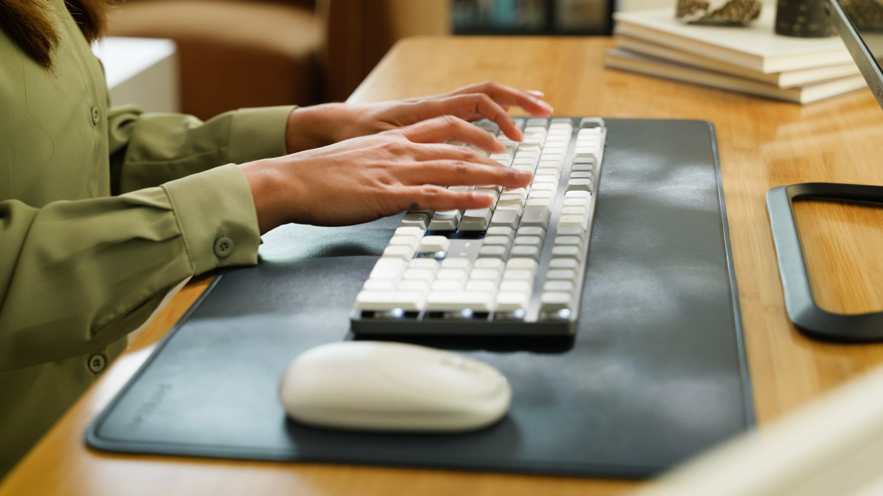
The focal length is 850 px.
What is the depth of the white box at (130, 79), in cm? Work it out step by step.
Edges: (91, 48), (176, 48)
Physical size ≈ 16.7 cm
Size in the image = 176 − 91 = 85 px
Distance = focal length × physical size / size in the image = 850 × 16.7 / 85 = 167.0 cm
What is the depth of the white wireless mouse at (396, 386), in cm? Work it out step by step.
Edges: (278, 386), (512, 387)
Physical size ≈ 10.5 cm
Size in the image = √((512 − 278)² + (387 − 386)²) = 234 px
Distance = focal length × physical size / size in the image = 850 × 10.5 / 234 = 38.1 cm
